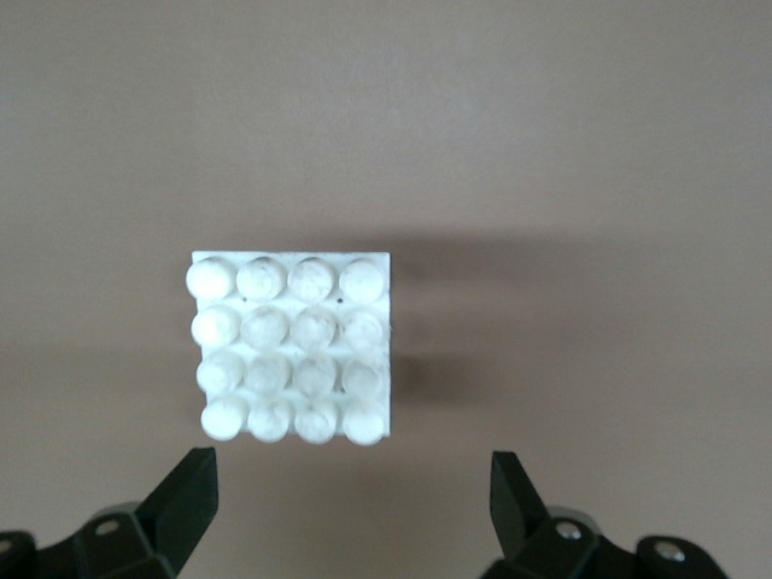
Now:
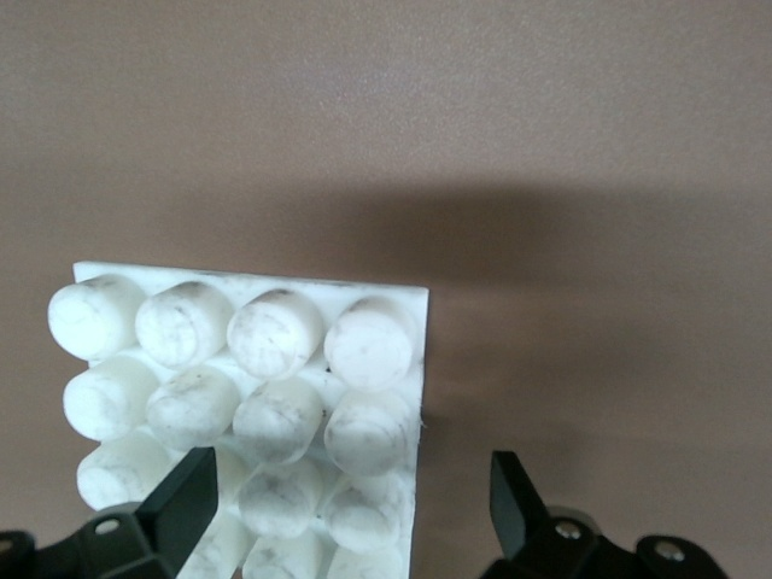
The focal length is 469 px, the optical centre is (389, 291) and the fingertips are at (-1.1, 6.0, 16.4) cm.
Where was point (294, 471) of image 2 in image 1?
[324, 358]
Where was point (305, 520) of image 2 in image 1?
[331, 383]
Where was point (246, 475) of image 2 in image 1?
[294, 366]
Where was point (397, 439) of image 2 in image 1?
[379, 329]
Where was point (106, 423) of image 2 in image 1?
[218, 337]
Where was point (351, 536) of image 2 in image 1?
[357, 387]
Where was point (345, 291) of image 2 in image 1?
[347, 256]
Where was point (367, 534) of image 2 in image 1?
[365, 386]
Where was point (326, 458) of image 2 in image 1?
[339, 352]
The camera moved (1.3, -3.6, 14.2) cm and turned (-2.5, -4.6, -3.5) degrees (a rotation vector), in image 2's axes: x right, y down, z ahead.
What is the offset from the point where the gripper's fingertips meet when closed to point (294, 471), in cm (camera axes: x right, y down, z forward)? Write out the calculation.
In image 1: (324, 358)
Lens distortion: small
With the camera's turn undone = (324, 358) rotated by (2.5, 4.6, 3.5) degrees = (359, 334)
Parallax in y = 334 − 471 = -137 px
Pixels from centre = 334 − 291 = 43 px
Depth = (focal length × move down − pixels from centre × move ahead) ÷ parallax = (469 × (-3.6) − 43 × 14.2) ÷ (-137) = (-1688.4 − 610.6) ÷ (-137) = -2299 ÷ (-137) = 16.8 cm
Right of the camera = (x − centre x) × depth ÷ focal length = (294 − 389) × 16.8 ÷ 469 = -3.4 cm
Down from the camera = (y − centre y) × depth ÷ focal length = (471 − 291) × 16.8 ÷ 469 = 6.4 cm
From the fingertips = (right, down, depth) − fingertips = (-3.4, 6.4, 16.8) − (-1.1, 6.0, 16.4) = (-2.3, 0.4, 0.4) cm
Between the fingers? maybe
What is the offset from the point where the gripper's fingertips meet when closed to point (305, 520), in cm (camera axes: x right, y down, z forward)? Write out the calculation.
In image 1: (331, 383)
Lens distortion: small
With the camera's turn undone = (331, 383) rotated by (2.5, 4.6, 3.5) degrees = (364, 359)
Parallax in y = 359 − 520 = -161 px
Pixels from centre = 359 − 291 = 68 px
Depth = (focal length × move down − pixels from centre × move ahead) ÷ parallax = (469 × (-3.6) − 68 × 14.2) ÷ (-161) = (-1688.4 − 965.6) ÷ (-161) = -2654 ÷ (-161) = 16.5 cm
Right of the camera = (x − centre x) × depth ÷ focal length = (305 − 389) × 16.5 ÷ 469 = -3.0 cm
Down from the camera = (y − centre y) × depth ÷ focal length = (520 − 291) × 16.5 ÷ 469 = 8.1 cm
From the fingertips = (right, down, depth) − fingertips = (-3.0, 8.1, 16.5) − (-1.1, 6.0, 16.4) = (-1.9, 2.1, 0.1) cm
Between the fingers? no
